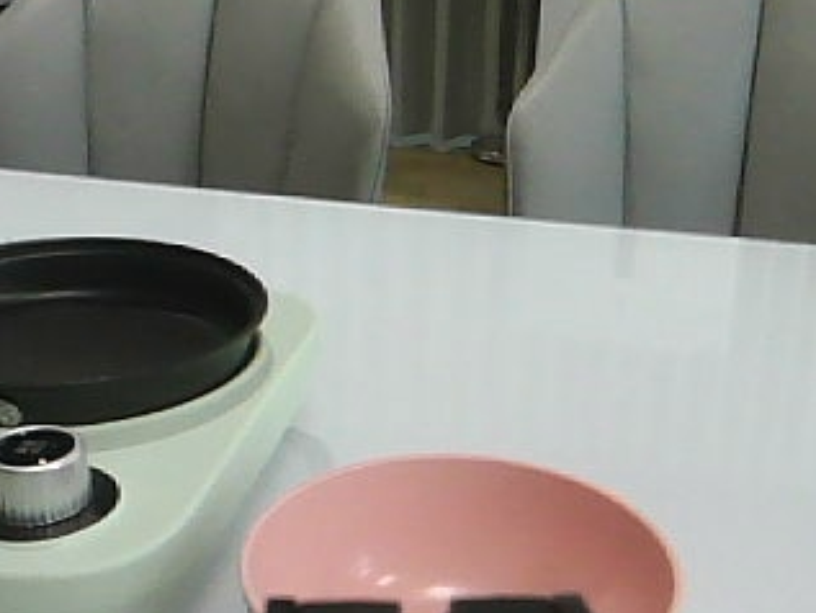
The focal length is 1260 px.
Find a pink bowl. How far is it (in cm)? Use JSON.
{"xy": [423, 534], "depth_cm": 43.4}
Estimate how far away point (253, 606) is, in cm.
35.1
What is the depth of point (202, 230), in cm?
85.5
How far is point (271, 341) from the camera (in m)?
0.533
